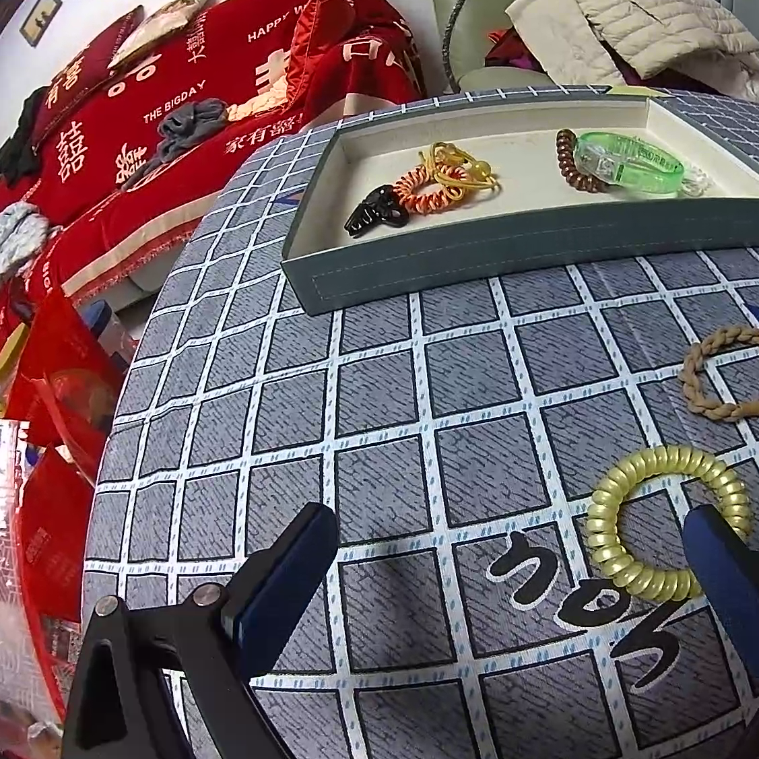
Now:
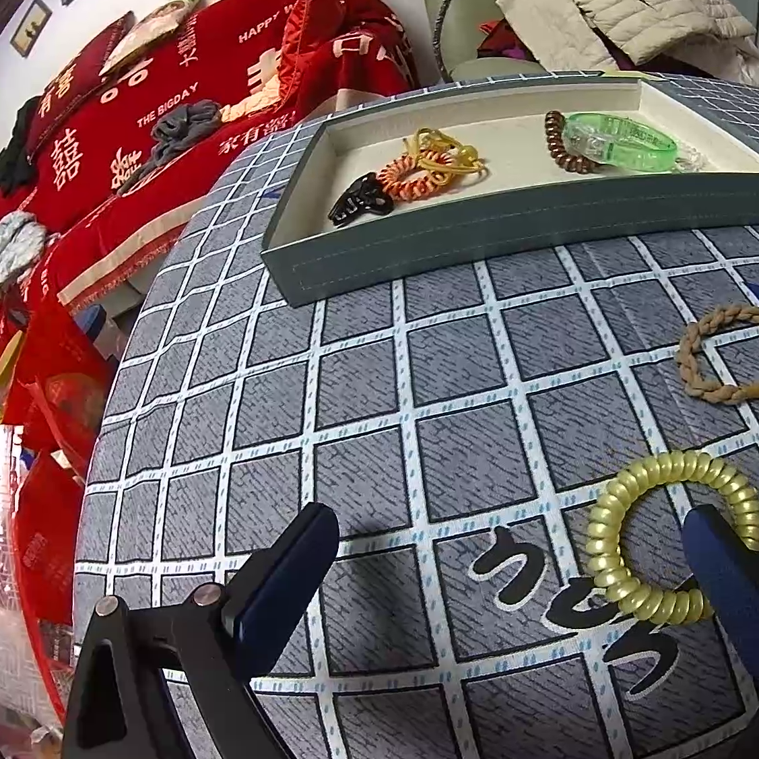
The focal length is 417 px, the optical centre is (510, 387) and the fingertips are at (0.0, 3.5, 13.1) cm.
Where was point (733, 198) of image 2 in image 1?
[736, 221]
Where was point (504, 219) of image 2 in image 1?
[518, 238]
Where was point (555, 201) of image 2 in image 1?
[567, 222]
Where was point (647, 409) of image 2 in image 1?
[652, 424]
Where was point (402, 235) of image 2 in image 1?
[420, 250]
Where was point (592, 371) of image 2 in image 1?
[602, 387]
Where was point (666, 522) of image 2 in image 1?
[669, 528]
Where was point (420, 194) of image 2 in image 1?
[435, 208]
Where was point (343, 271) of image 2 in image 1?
[362, 283]
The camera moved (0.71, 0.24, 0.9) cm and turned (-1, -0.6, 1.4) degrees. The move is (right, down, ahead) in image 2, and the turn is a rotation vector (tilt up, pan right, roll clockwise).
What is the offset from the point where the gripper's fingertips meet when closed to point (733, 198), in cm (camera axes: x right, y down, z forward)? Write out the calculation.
Same point in image 1: (736, 221)
Lens distortion: too large to triangulate
Estimated depth ≈ 18.2 cm
Right of the camera ≈ 11.9 cm
Down from the camera ≈ -10.1 cm
From the fingertips = (right, down, depth) - fingertips = (11.9, -10.1, 18.2) - (0.0, 3.5, 13.1) = (11.9, -13.6, 5.1) cm
If I closed now, would that point be between the fingertips? no
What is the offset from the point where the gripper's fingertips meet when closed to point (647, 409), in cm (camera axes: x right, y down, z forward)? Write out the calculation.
Same point in image 1: (652, 424)
Lens distortion: too large to triangulate
Estimated depth ≈ 13.8 cm
Right of the camera ≈ 4.7 cm
Down from the camera ≈ 0.7 cm
From the fingertips = (right, down, depth) - fingertips = (4.7, 0.7, 13.8) - (0.0, 3.5, 13.1) = (4.7, -2.8, 0.7) cm
If I closed now, would that point be between the fingertips? no
